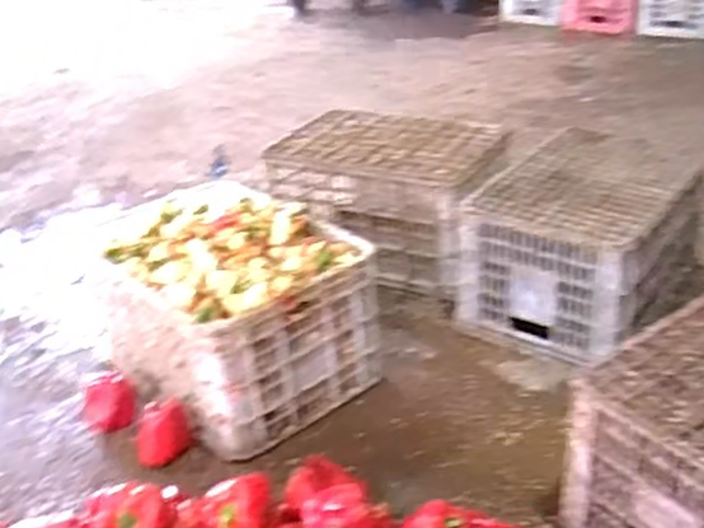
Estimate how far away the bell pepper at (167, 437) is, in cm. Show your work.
Edge pixels: (164, 400), (163, 466)
Actual size ≈ 10.9 cm
Size in pixels = √((164 - 163)² + (466 - 400)²) = 66 px
Focal length ≈ 810 px
Depth = focal length × actual size / size in pixels = 810 × 10.9 / 66 = 133.8 cm
